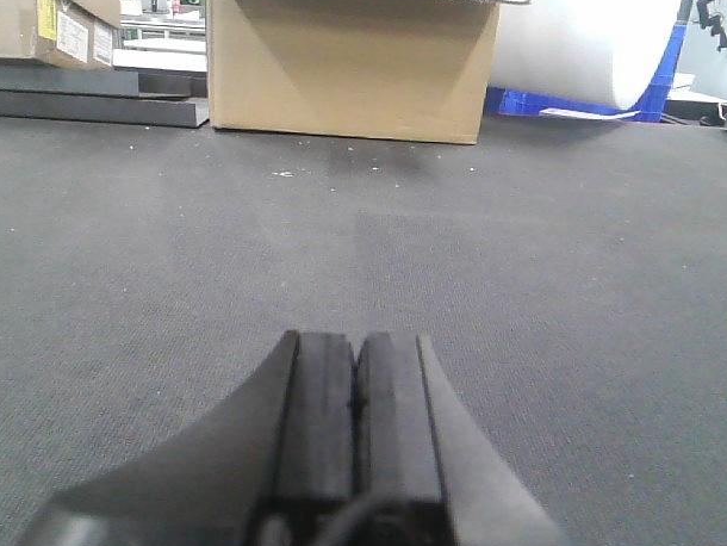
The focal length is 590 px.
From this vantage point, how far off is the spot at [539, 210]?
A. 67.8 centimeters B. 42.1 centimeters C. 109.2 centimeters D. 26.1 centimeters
A
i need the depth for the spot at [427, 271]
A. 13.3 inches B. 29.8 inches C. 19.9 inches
C
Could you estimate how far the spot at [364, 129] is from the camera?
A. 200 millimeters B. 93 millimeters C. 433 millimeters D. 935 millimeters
D
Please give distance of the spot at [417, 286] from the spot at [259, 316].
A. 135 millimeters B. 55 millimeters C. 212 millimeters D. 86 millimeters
A
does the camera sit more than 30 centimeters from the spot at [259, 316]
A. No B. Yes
B
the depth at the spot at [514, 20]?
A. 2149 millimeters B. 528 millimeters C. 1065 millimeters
C
